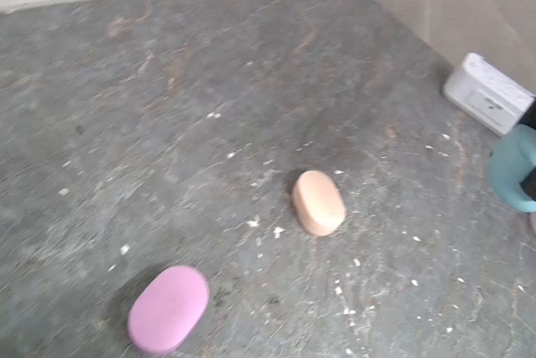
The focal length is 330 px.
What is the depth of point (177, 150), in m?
0.328
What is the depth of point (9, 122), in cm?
29.0
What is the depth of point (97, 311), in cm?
23.6
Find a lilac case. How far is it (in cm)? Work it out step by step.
Location: (168, 310)
Edges: (144, 289), (192, 330)
Span in pixels = √((192 − 144)² + (330 − 289)²) = 63 px
True span ≈ 4.2 cm
Depth = focal length × true span ÷ span in pixels = 330 × 4.2 ÷ 63 = 22.0 cm
